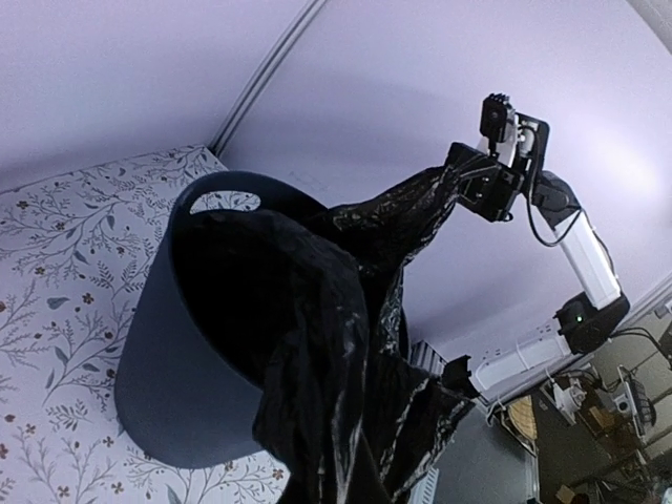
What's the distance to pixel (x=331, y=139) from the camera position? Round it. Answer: 79 centimeters
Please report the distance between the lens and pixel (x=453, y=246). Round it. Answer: 77 centimeters
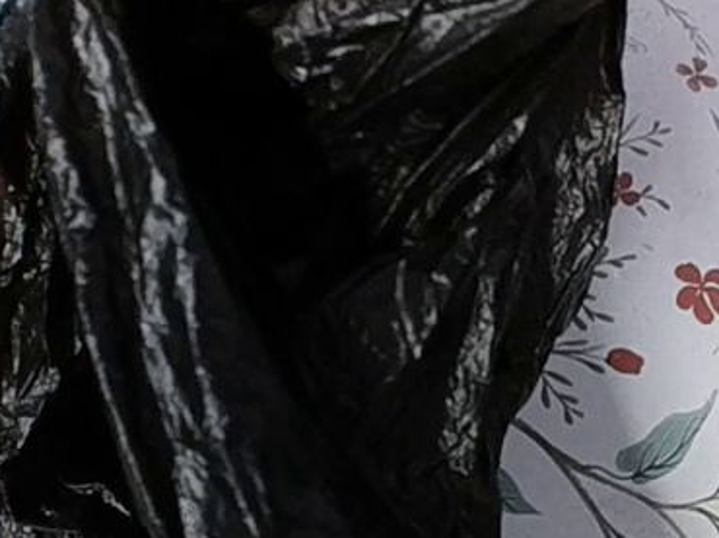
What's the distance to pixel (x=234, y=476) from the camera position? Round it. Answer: 7 centimeters
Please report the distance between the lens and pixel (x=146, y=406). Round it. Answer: 7 centimeters
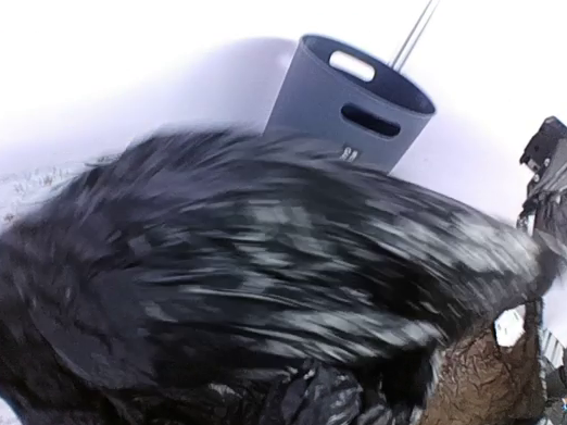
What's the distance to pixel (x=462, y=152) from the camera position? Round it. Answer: 81 centimeters
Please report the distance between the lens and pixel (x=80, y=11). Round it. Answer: 37 centimeters
